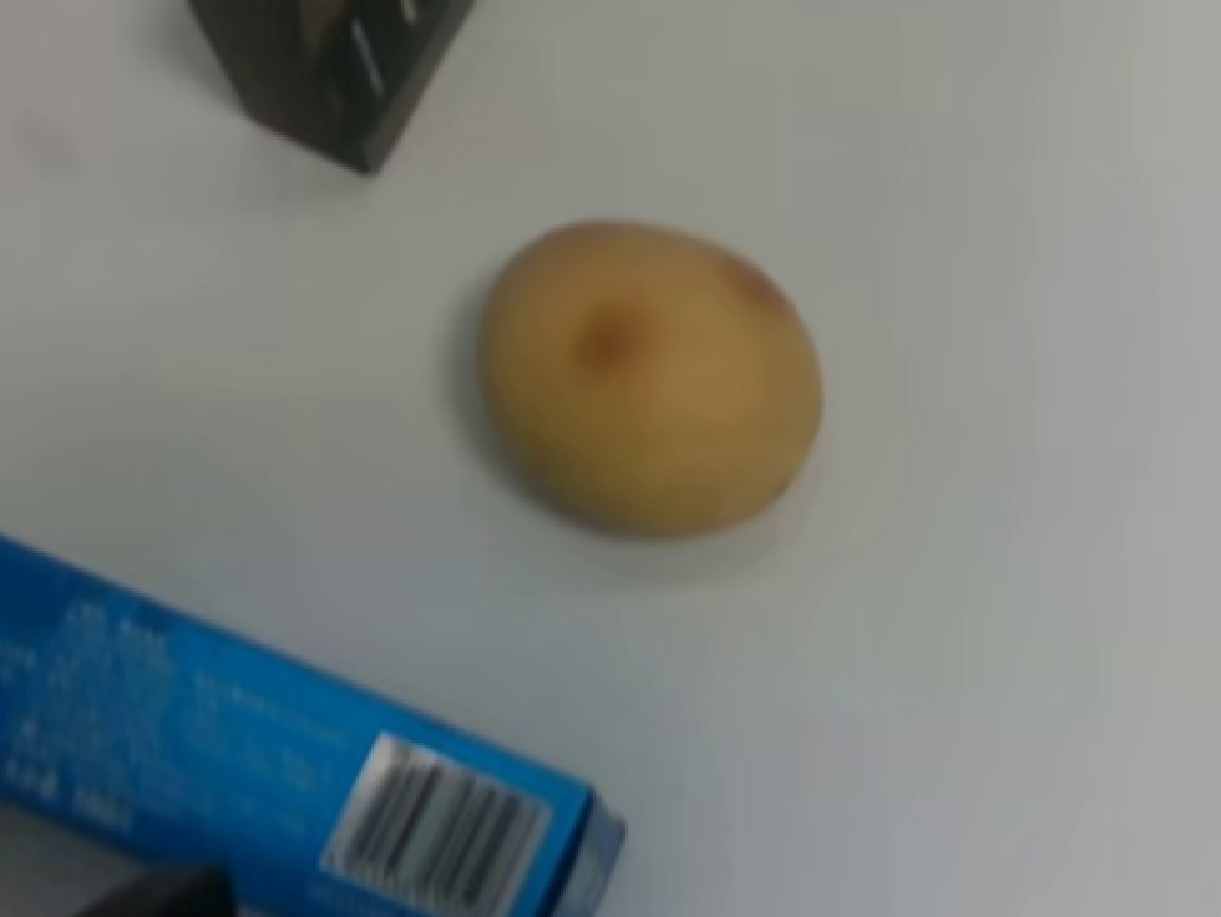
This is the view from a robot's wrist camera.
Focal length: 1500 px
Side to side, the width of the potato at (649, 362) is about 2.8 inches.
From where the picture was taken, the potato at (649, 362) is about 11.8 inches away.
